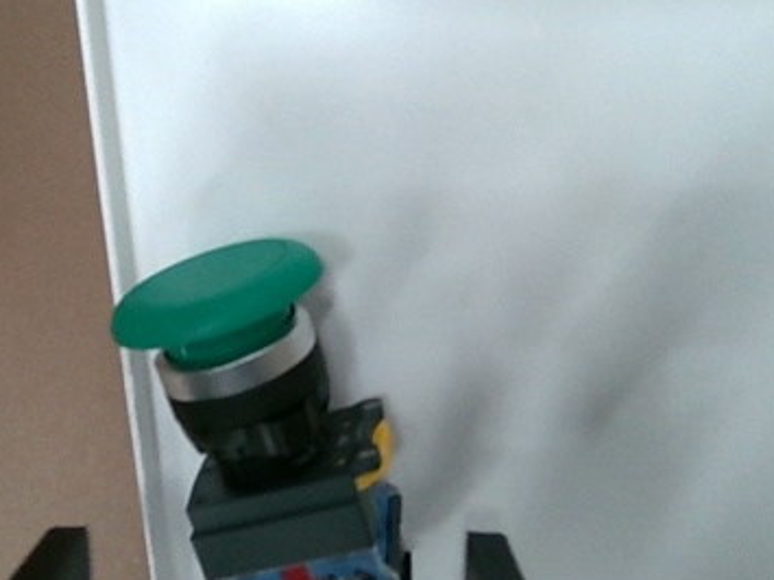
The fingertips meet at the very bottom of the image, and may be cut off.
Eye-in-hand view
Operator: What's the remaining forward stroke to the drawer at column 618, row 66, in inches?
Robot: 0.2 in.
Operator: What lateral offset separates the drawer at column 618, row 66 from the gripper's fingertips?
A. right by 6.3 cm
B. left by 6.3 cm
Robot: A.
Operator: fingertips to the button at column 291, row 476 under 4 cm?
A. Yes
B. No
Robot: A.
